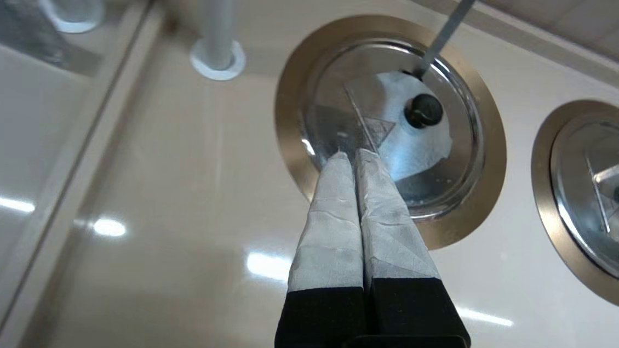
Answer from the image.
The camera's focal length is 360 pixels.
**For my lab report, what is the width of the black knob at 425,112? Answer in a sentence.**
The physical width of the black knob at 425,112 comes out to 5 centimetres.

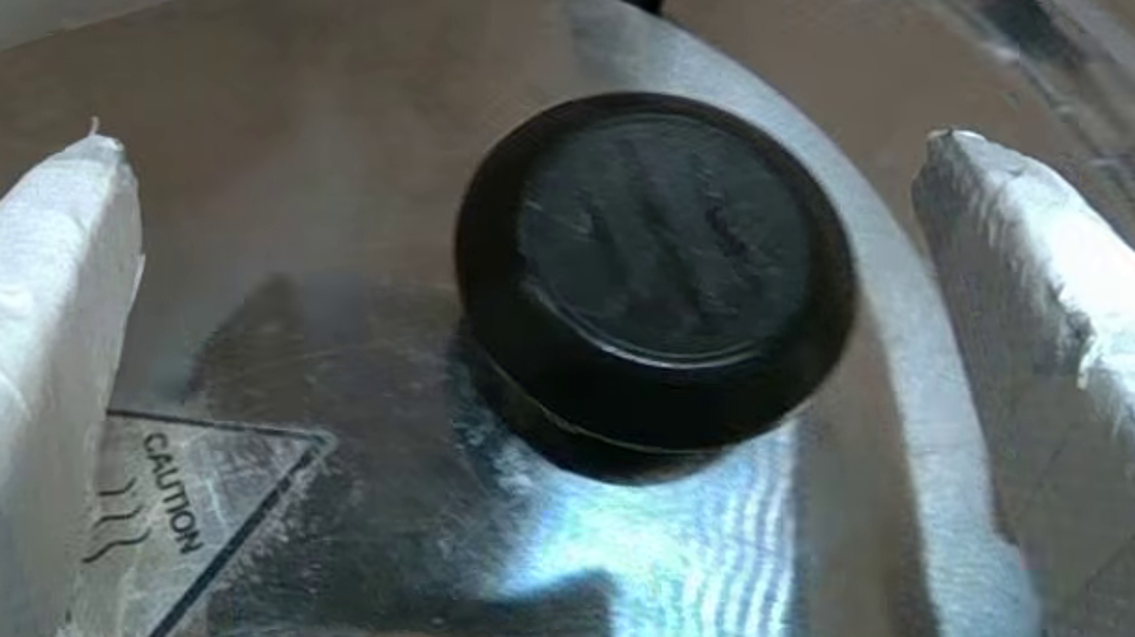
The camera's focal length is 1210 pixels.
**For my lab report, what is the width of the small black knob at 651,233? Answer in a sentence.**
The physical width of the small black knob at 651,233 comes out to 4 centimetres.

